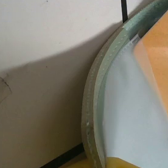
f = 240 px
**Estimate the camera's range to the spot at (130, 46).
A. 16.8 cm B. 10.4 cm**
B. 10.4 cm

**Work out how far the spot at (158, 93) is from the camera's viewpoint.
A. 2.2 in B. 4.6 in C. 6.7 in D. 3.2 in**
B. 4.6 in

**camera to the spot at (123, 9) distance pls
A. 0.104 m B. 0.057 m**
A. 0.104 m

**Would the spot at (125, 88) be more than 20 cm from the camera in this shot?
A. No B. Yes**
A. No

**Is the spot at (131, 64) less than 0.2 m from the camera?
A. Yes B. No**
A. Yes

